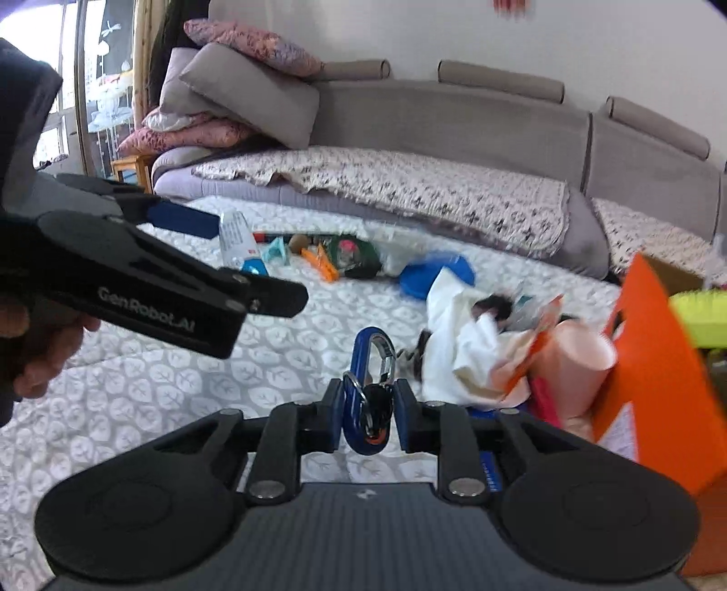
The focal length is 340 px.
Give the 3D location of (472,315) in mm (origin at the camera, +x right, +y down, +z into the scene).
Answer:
(74, 0, 251)

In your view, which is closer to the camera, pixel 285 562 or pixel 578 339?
pixel 285 562

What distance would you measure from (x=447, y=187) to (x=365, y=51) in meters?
1.098

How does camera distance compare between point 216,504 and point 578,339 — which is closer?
point 216,504

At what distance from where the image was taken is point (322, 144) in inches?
60.87

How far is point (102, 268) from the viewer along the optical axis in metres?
0.073

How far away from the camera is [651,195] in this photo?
103.9 centimetres

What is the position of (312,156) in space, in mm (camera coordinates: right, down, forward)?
(-242, -625, 1222)

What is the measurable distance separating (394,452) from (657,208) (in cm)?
159.2

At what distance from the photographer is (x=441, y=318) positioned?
24.0cm

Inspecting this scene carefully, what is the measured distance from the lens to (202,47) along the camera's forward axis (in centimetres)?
107.0

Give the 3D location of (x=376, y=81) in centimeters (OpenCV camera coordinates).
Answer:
(1.2, -110.2, 133.5)

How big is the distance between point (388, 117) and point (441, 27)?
54.5cm

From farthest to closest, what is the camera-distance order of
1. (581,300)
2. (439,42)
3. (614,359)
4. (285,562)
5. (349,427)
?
1. (439,42)
2. (581,300)
3. (614,359)
4. (349,427)
5. (285,562)

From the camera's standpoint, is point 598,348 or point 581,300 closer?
point 598,348

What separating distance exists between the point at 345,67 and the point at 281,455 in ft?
5.800

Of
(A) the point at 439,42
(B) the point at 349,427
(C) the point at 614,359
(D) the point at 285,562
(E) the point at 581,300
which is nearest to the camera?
(D) the point at 285,562

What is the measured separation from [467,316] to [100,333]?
0.330 meters

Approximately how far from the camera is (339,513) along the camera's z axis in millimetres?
51

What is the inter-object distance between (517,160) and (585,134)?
1.127 feet

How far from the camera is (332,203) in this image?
0.878m

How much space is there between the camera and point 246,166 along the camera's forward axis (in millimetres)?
1039

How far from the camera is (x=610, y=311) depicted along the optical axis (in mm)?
318
